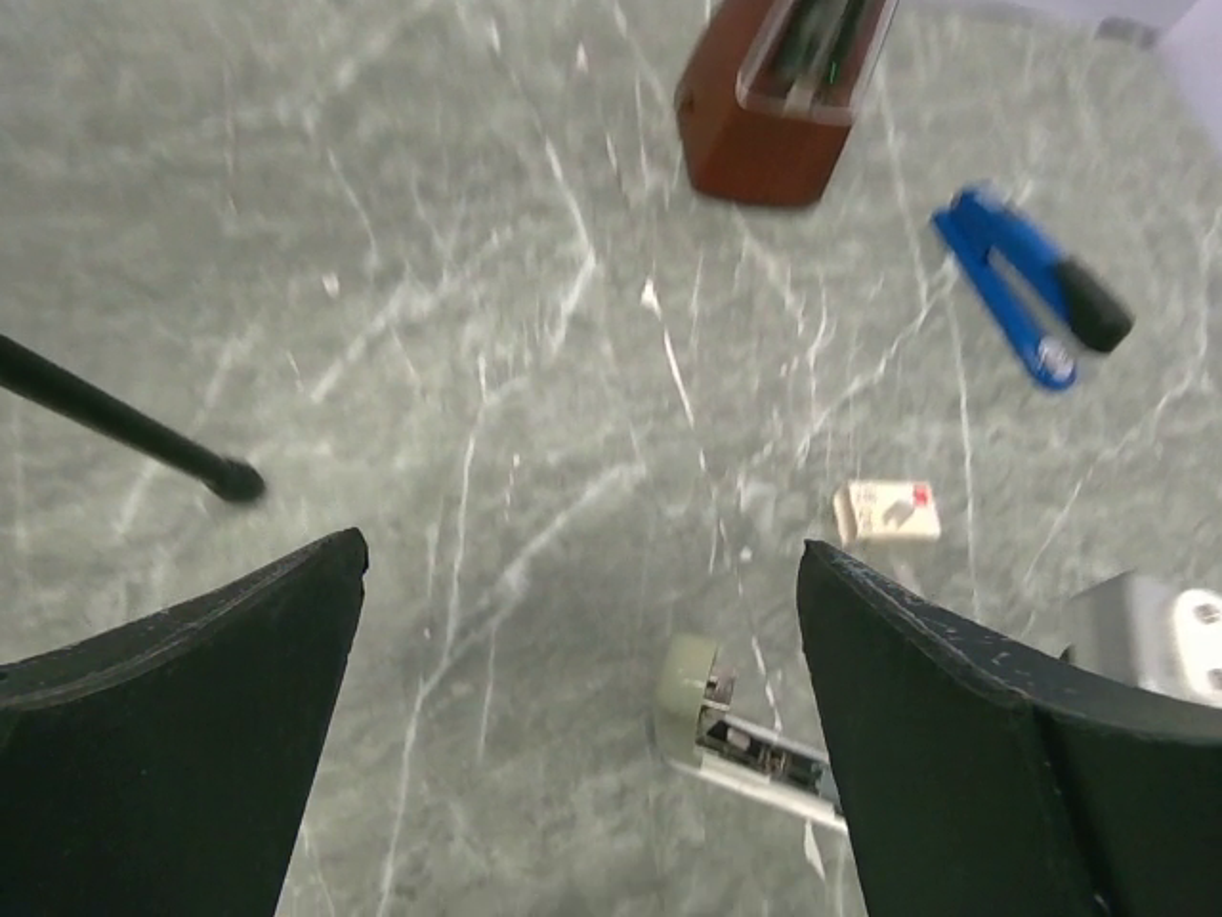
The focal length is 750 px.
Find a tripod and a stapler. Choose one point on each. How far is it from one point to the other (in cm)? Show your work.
Tripod: at (31, 377), depth ≈ 21.3 cm
Stapler: at (982, 230), depth ≈ 50.3 cm
Offset in the image plane ≈ 44.1 cm
Depth offset = 50.3 - 21.3 = 29.0 cm
Straight-line distance = sqrt(offset in the image plane^2 + depth offset^2) = sqrt(44.1^2 + 29.0^2) = 52.8 cm
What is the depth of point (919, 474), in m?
0.44
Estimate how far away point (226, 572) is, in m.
0.32
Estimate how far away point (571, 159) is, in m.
0.47
